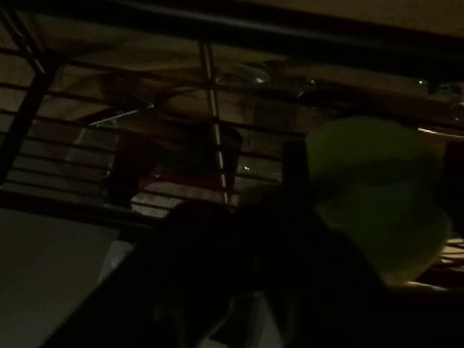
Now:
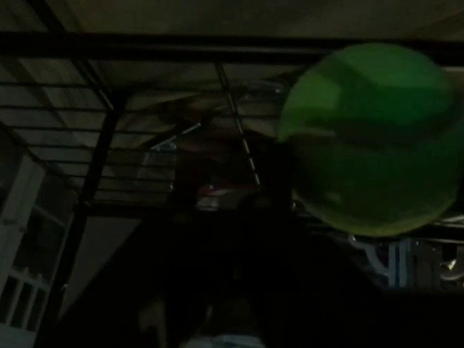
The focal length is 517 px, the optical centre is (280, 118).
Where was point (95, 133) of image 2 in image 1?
[18, 95]
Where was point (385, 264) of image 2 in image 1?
hidden
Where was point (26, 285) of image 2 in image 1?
out of view
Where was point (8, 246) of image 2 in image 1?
out of view
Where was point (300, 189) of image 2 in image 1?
moved
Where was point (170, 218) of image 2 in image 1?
on the gripper
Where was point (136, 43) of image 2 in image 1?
out of view
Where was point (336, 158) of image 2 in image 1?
moved
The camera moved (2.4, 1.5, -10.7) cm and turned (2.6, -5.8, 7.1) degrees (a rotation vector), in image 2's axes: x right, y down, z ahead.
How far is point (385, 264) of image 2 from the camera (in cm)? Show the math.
In image 1: hidden, so can't triangulate
Depth by eye ≈ 82.9 cm
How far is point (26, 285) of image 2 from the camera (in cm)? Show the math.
In image 1: out of view, so can't triangulate
Depth by eye ≈ 251.0 cm
